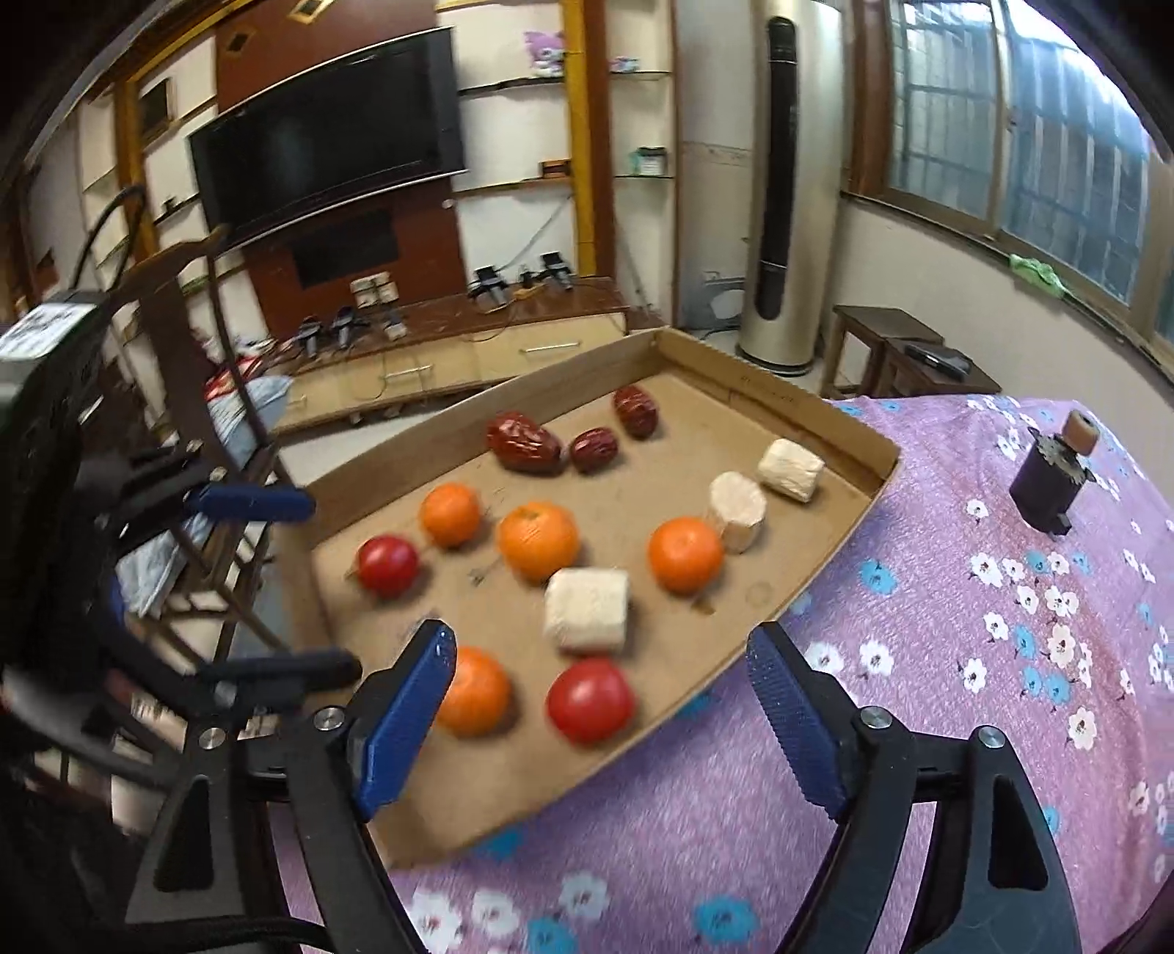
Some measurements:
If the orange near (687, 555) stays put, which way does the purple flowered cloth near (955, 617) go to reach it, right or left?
left

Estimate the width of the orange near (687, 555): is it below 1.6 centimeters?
no

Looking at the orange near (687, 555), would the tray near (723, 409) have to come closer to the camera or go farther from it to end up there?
closer

